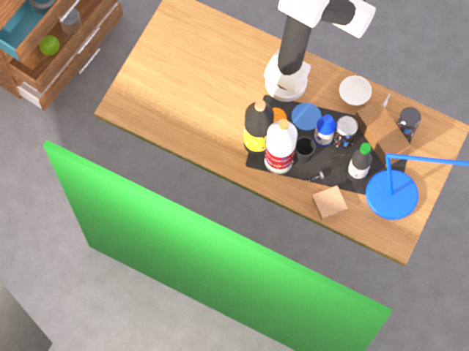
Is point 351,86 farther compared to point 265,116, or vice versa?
point 351,86

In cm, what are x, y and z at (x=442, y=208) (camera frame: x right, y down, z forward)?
(83.5, 13.4, 422.8)

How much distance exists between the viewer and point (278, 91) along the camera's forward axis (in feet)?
11.13

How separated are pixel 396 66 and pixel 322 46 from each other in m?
0.32

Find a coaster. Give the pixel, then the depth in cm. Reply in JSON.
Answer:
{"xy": [305, 116], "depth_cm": 339.8}

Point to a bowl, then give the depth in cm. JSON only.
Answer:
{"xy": [355, 90], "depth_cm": 343.2}

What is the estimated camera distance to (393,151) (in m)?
3.29

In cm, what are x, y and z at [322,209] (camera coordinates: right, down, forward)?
(27.1, 10.5, 326.4)

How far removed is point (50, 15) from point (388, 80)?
1428 millimetres

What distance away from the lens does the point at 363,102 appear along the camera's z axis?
11.150 feet

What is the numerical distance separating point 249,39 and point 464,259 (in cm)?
133.8

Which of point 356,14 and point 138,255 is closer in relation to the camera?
point 356,14

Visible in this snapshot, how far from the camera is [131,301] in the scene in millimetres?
4093

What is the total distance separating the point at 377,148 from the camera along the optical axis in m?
3.32

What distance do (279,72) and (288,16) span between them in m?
0.27

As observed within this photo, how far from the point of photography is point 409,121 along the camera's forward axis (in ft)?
10.72

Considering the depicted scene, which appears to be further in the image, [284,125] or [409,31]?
[409,31]

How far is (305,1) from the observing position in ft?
9.78

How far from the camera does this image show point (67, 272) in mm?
4130
